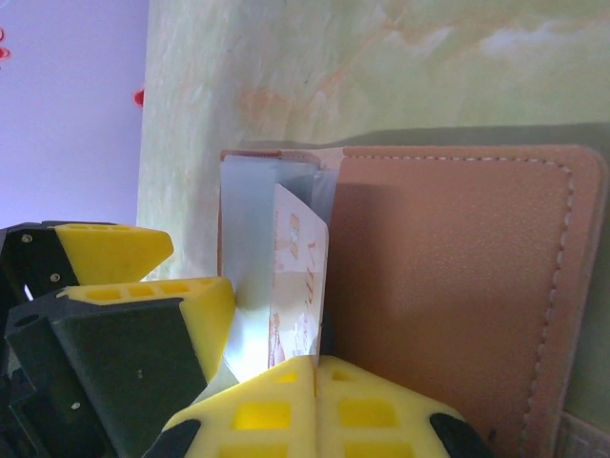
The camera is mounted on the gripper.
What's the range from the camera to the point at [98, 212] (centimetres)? roughly 57.1 centimetres
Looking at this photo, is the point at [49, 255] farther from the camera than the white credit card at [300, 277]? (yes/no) yes
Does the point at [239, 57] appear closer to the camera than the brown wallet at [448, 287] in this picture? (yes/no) no
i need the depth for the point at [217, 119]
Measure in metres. roughly 0.220 metres
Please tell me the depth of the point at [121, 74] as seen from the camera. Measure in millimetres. roughly 553 millimetres
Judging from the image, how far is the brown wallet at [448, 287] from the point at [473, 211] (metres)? roughly 0.016 metres
